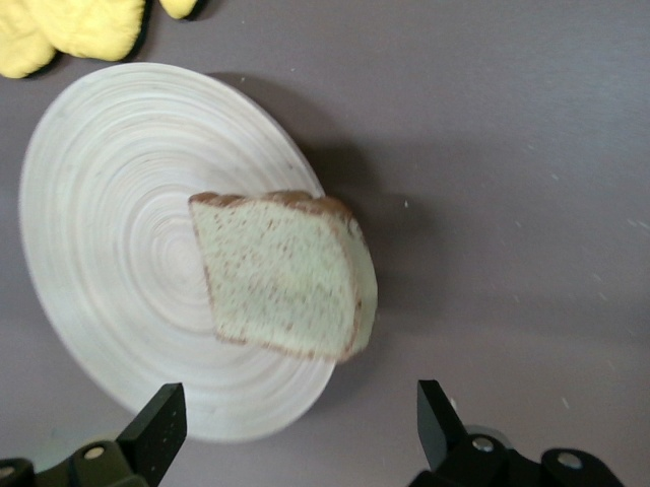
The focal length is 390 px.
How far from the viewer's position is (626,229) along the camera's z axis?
0.228 meters

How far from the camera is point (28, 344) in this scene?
46.7cm

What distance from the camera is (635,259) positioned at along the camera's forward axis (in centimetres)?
23.0

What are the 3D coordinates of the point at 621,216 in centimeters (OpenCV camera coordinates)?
(17.1, -1.7, 22.7)

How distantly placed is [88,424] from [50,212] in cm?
28.0

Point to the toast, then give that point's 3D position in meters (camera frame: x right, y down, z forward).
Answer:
(285,275), at (-0.027, 0.020, 0.254)

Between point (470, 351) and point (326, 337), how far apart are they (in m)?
0.109

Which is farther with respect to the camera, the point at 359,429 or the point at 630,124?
the point at 359,429

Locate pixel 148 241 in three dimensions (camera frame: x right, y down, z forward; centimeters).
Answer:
(-15.5, -0.3, 34.0)

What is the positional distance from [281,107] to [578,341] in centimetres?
25.6

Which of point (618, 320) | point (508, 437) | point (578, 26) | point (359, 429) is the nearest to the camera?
point (578, 26)

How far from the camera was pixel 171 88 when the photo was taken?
0.266 metres

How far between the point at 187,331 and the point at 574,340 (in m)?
0.302

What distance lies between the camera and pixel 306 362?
0.957 feet

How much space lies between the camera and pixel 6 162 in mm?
397

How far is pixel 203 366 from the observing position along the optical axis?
34.6cm

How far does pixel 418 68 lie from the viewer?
24.4 centimetres

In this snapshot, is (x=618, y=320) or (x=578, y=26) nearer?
(x=578, y=26)
